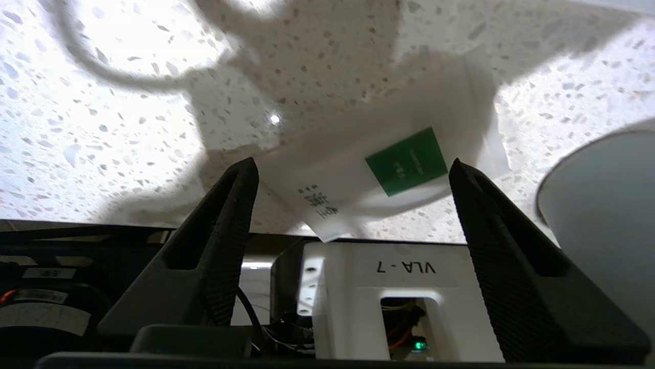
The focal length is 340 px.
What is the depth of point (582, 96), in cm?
12.9
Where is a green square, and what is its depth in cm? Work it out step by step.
Pixel: (408, 164)
Endpoints: (376, 176), (439, 149)
Size in pixels = sqrt((439 - 376)^2 + (176 - 149)^2) = 69 px
True size ≈ 2.8 cm
Depth = focal length * true size / size in pixels = 340 * 2.8 / 69 = 13.8 cm
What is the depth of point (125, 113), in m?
0.124
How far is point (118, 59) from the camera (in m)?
0.109
